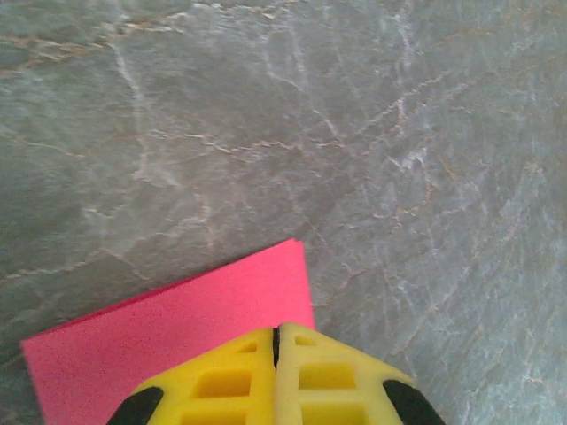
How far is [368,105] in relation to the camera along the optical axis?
168mm

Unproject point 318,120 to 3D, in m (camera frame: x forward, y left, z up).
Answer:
(0.149, -0.017, 0.040)

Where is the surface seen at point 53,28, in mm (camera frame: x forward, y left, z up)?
(92, 60, 49)

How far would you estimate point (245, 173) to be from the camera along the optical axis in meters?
0.128

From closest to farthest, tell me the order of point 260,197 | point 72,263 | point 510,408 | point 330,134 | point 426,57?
1. point 72,263
2. point 260,197
3. point 330,134
4. point 426,57
5. point 510,408

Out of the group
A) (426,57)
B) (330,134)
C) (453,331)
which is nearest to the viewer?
(330,134)

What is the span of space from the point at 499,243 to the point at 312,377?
246 mm

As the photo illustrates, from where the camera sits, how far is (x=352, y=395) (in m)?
0.059

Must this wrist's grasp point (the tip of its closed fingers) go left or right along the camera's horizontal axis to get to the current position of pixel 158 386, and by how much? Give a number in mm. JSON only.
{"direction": "left", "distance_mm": 23}

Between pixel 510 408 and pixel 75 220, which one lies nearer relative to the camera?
pixel 75 220

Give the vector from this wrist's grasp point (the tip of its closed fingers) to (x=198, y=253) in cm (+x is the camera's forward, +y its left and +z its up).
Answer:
(2.4, 2.8, 2.1)

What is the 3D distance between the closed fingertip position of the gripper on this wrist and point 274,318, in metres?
0.043

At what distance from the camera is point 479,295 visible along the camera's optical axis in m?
0.242

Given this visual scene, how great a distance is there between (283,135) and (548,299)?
1.103 feet

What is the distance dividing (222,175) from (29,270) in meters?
0.063

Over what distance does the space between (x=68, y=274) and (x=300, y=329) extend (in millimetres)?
65

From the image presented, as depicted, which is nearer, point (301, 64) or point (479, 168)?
point (301, 64)

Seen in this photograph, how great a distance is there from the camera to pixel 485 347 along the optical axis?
9.83 inches

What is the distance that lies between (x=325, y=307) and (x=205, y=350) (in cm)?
5.7

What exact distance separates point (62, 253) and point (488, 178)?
0.855 ft

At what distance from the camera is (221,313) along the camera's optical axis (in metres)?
0.122

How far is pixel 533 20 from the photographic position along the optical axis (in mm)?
292

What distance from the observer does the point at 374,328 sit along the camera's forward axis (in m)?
0.174

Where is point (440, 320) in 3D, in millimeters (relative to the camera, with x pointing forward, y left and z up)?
(211, -99, -65)

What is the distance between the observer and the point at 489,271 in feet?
0.822

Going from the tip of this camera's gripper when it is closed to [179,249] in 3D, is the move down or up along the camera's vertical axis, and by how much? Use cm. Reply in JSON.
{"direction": "up", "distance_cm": 2.3}

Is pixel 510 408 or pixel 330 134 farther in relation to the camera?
pixel 510 408
